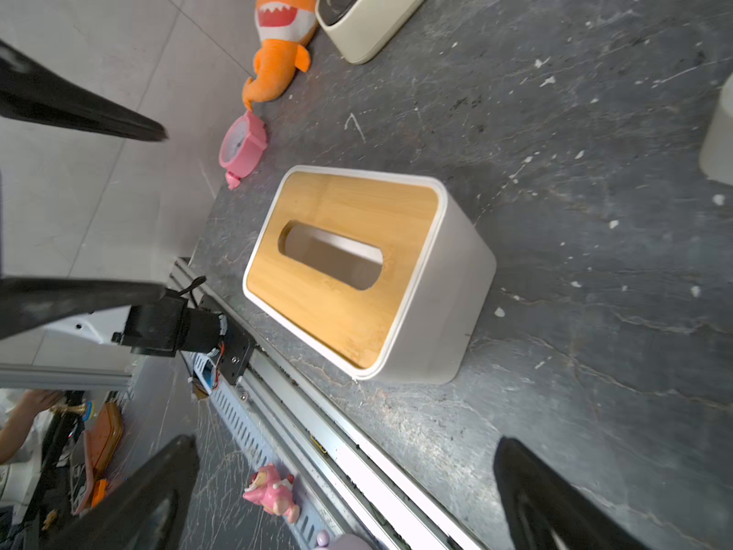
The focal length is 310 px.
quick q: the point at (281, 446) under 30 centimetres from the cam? No.
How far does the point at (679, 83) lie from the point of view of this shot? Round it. 23 centimetres.
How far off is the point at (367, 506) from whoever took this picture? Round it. 28 centimetres.
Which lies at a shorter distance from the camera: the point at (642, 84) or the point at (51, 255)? The point at (642, 84).
